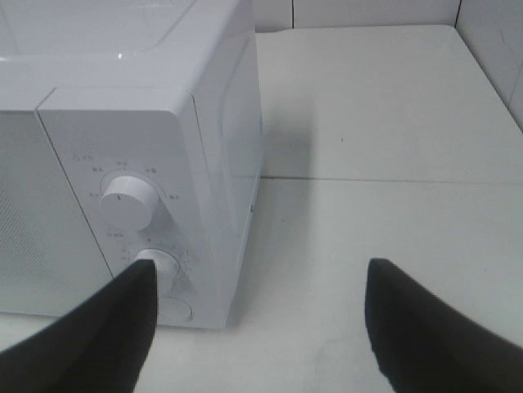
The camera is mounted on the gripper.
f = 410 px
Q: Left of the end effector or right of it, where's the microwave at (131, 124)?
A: left
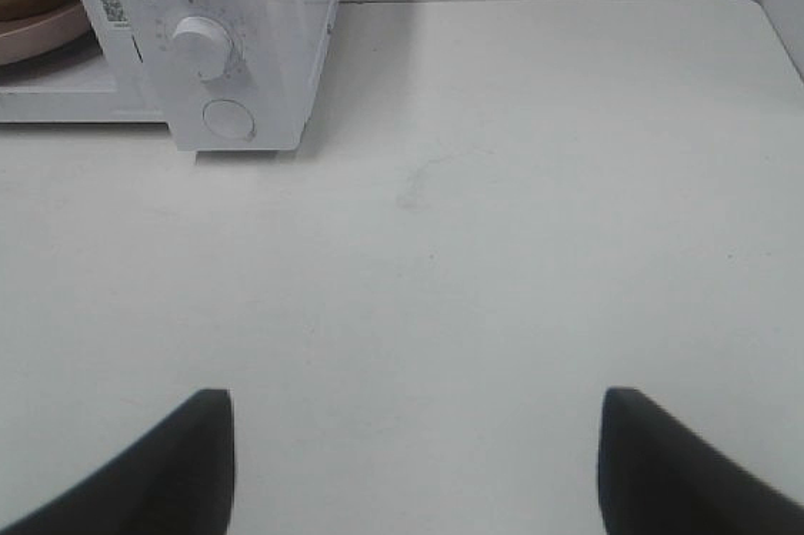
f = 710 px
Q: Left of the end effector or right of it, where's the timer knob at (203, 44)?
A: left
